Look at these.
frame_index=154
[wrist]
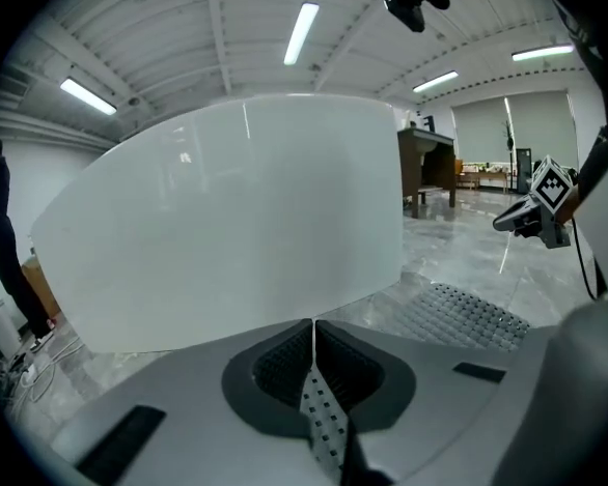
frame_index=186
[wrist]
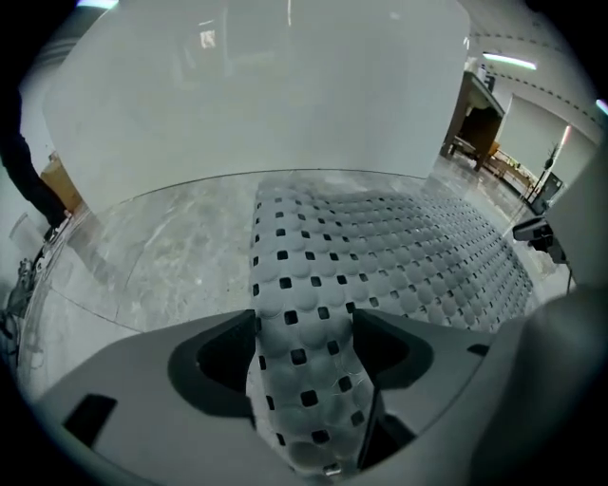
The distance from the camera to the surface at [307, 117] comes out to 25.0 centimeters.
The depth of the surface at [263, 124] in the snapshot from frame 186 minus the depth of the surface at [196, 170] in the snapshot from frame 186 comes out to -4.6 centimeters.
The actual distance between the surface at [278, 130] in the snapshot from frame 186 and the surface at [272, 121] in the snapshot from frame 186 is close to 2.4 centimeters.
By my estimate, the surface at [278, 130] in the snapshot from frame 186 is 26.6 centimeters from the camera.
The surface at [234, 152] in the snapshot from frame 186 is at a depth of 28.7 centimeters.
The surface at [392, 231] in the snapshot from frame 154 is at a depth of 43.1 centimeters.
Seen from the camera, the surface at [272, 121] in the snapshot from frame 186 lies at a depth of 24.8 centimeters.
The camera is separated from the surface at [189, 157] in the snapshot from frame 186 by 26.6 centimeters.
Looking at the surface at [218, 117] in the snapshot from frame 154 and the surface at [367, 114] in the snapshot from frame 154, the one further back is the surface at [367, 114] in the snapshot from frame 154.
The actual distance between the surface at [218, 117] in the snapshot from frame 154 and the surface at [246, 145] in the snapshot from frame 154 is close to 8.7 centimeters.
